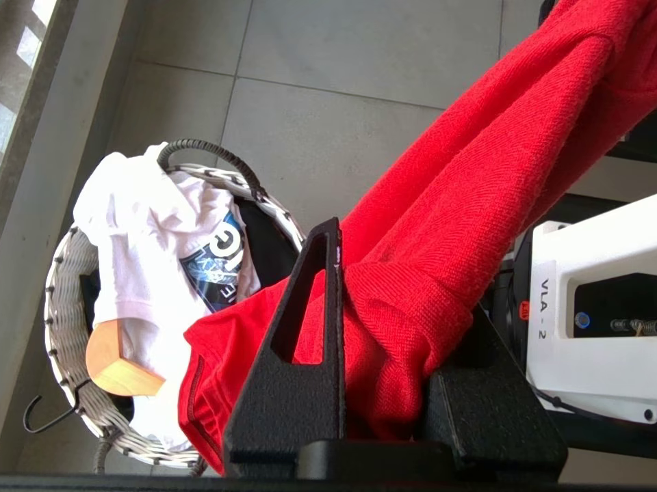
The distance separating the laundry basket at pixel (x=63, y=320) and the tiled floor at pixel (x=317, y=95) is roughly 0.71 m.
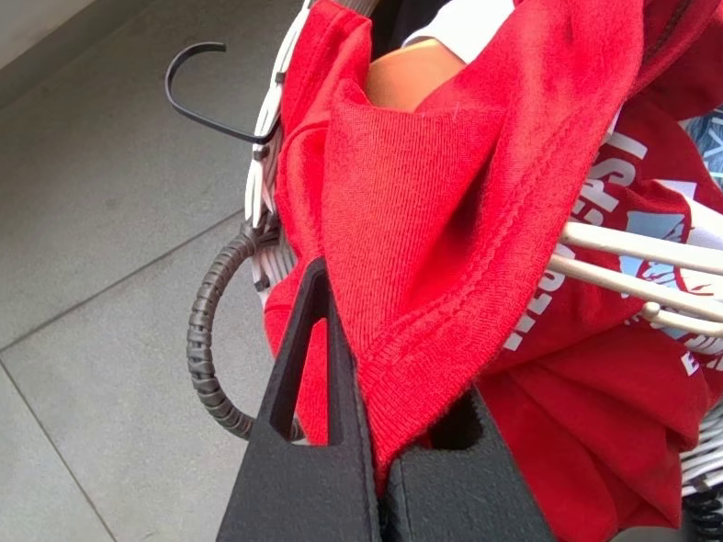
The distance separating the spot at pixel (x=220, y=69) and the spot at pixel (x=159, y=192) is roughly 0.16 m.
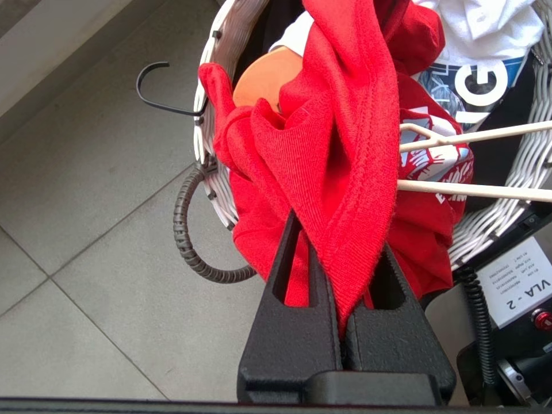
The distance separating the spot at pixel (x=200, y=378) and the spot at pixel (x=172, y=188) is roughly 0.44 m.
